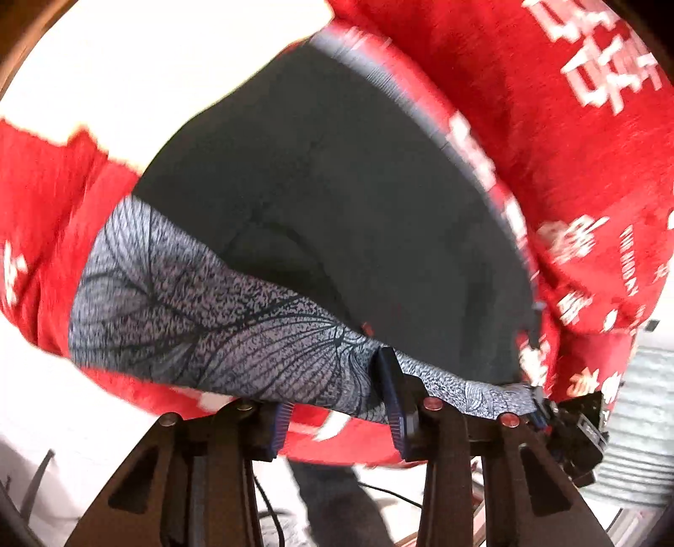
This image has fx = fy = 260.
<question>please estimate depth for pixel (472, 353)
Answer in cm. Tell me briefly.</question>
<answer>29.1 centimetres.</answer>
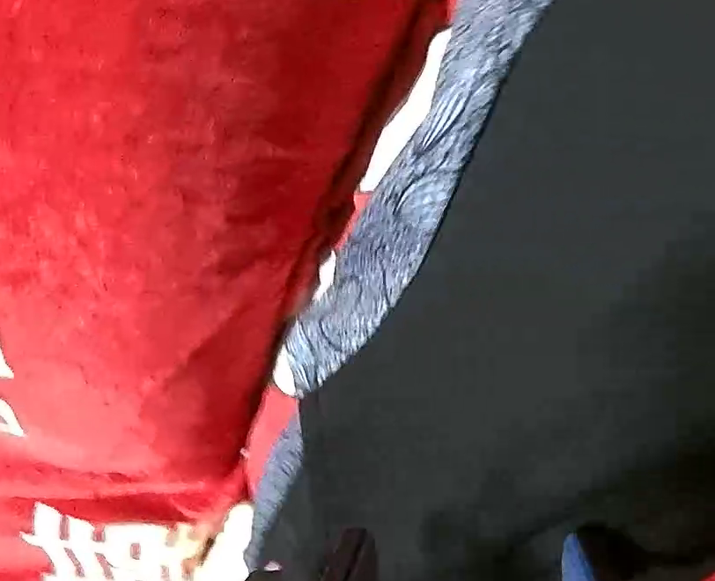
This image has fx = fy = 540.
<question>please estimate depth for pixel (40, 355)
Answer in cm. Tell me briefly.</question>
<answer>34.4 centimetres.</answer>
